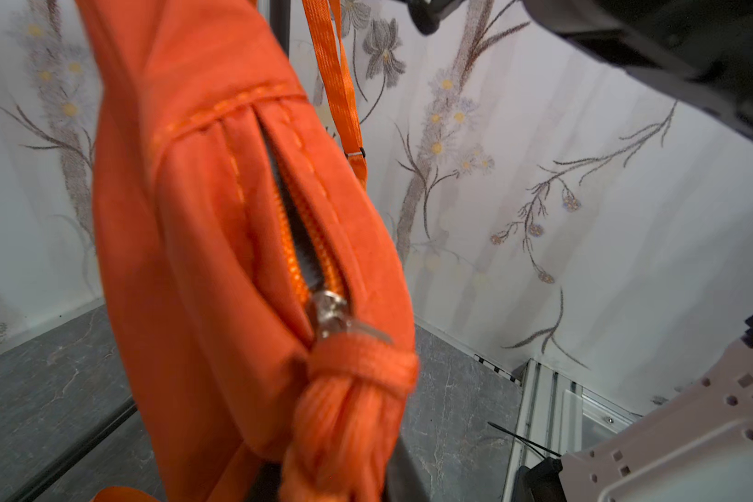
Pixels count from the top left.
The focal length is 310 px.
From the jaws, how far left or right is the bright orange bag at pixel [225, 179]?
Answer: Around 2.6 cm left.
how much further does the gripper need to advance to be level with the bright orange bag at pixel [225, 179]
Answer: 0.7 cm from the fingertips.
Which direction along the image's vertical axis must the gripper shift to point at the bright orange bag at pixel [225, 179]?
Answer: Up, as the camera sees it.
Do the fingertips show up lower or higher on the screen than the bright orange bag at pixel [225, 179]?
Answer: In the picture, the fingertips appear lower than the bright orange bag at pixel [225, 179].
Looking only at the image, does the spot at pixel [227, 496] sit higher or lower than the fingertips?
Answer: The spot at pixel [227, 496] is lower in the image.
